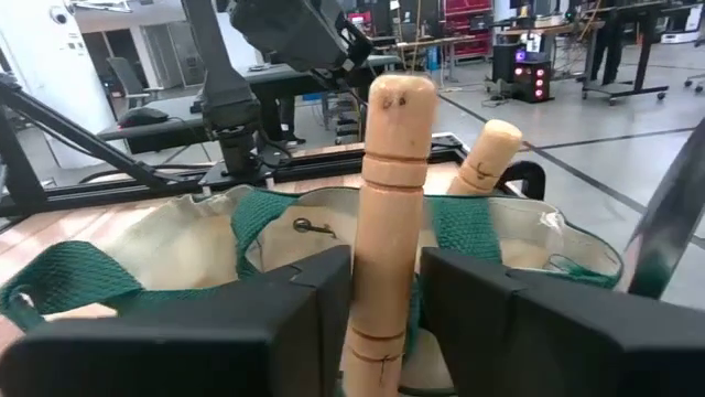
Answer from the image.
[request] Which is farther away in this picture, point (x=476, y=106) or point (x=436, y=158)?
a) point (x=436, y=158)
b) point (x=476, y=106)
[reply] b
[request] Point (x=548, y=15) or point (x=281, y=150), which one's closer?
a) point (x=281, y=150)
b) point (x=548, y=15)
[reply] a
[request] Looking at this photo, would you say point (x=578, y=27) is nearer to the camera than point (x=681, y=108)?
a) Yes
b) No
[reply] b
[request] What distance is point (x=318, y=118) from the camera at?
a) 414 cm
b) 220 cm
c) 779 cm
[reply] a
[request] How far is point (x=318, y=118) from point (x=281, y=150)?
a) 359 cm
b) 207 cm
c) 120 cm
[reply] a
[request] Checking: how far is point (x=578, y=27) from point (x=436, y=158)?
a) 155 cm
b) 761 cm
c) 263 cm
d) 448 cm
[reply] d
